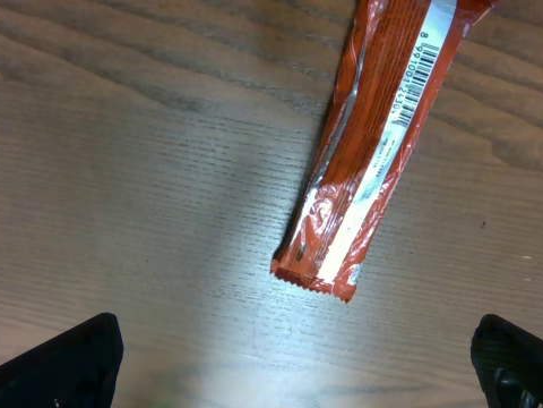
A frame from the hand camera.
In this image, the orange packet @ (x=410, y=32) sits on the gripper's right.
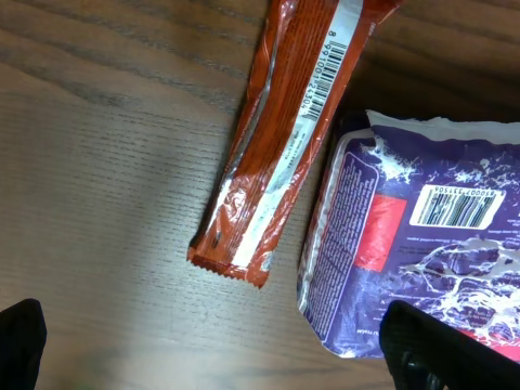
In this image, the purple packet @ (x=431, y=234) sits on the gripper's right.
